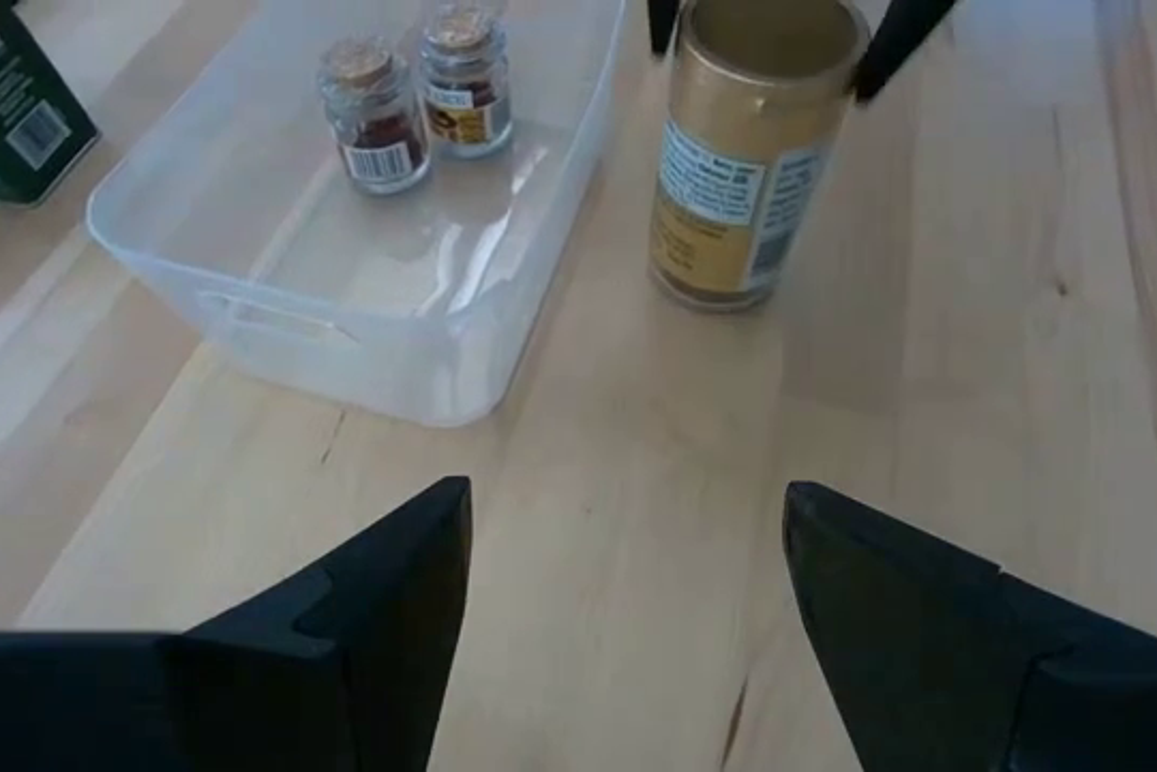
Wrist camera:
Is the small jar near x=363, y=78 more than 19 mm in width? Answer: Yes.
